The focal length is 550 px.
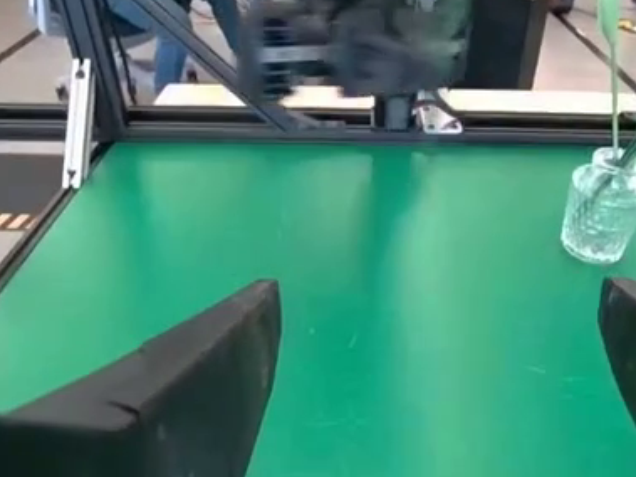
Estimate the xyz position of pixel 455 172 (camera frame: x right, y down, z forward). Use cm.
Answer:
(17.0, -8.2, 65.4)

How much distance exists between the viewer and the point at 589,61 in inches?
126.76

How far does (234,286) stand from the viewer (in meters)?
0.509

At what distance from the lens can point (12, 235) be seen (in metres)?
0.587

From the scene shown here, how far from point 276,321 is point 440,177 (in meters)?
0.570

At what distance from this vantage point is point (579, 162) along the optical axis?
662mm

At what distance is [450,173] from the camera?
0.651 meters

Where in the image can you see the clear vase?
(603, 209)

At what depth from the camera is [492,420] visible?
38.2 cm

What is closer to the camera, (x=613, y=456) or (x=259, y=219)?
(x=613, y=456)

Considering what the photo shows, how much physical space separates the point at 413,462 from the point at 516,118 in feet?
1.724

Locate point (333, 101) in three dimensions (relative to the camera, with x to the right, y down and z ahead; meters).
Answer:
(0.023, -0.196, 0.774)

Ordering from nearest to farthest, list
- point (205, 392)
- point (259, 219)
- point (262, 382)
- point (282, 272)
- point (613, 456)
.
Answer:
point (205, 392) < point (262, 382) < point (613, 456) < point (282, 272) < point (259, 219)

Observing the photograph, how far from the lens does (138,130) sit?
731 mm

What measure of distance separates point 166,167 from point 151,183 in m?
0.040

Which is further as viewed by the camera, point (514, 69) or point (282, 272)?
point (514, 69)

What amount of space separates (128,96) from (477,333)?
1.831 ft

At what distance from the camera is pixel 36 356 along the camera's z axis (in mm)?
456
